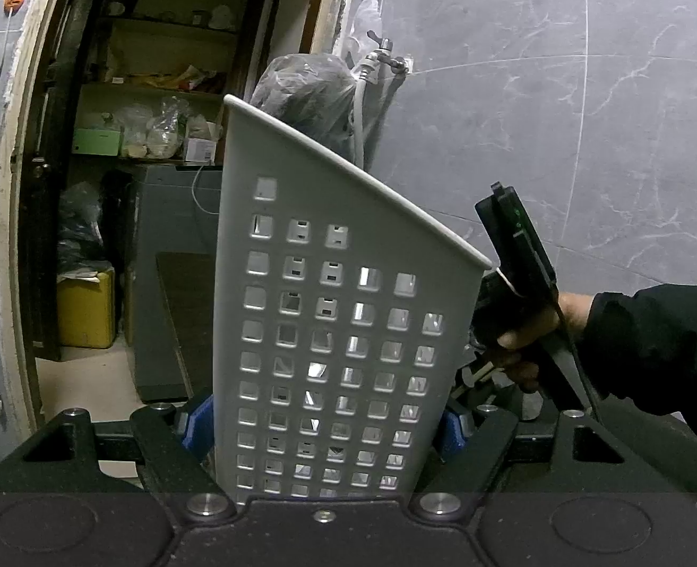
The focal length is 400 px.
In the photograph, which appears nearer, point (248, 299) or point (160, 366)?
point (248, 299)

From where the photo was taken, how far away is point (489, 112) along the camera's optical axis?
62.7 centimetres

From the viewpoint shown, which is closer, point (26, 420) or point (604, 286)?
point (604, 286)

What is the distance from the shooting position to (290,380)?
11.1 cm

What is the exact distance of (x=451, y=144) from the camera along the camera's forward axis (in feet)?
2.331

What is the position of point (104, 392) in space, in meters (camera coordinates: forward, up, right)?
(1.270, -0.414, -0.929)

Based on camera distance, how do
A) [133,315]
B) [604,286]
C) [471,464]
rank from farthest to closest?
[133,315] > [604,286] > [471,464]

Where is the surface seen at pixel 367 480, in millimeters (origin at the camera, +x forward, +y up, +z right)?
(120, -65, 7)

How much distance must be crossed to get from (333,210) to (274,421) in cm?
6.6

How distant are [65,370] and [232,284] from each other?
168.9 cm

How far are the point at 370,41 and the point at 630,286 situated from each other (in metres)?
0.724

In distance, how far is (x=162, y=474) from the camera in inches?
2.72

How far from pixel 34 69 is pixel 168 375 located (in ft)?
3.627

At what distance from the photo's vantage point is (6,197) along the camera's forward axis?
60.7cm

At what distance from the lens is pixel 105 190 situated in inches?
63.75

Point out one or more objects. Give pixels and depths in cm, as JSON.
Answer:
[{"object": "perforated utensil holder", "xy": [337, 310], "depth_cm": 10.6}]

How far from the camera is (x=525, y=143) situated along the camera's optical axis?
1.865 feet

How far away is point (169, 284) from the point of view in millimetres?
471
